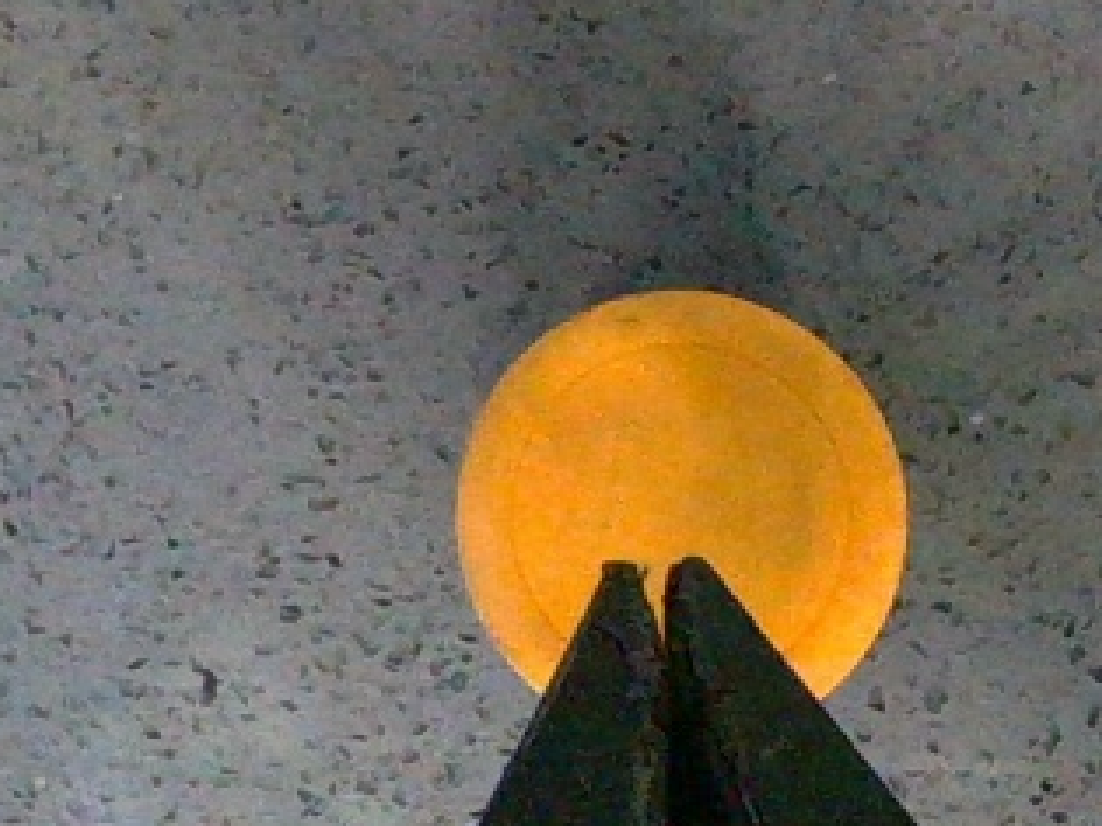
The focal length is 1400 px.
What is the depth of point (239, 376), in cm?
19.7
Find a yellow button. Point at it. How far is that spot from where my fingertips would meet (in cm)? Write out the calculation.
Where the fingertips would meet: at (656, 603), depth ≈ 10.0 cm
Yellow button: at (673, 428), depth ≈ 11.8 cm
Ahead = object depth - fingertip depth = 11.8 - 10.0 = 1.8 cm
Right of the fingertips ≈ 0.3 cm
Down from the fingertips ≈ -1.1 cm
Distance = √(ahead² + right² + down²) = √(1.8² + 0.3² + (-1.1)²) = 2.1 cm
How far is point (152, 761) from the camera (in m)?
0.190
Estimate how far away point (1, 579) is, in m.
0.195
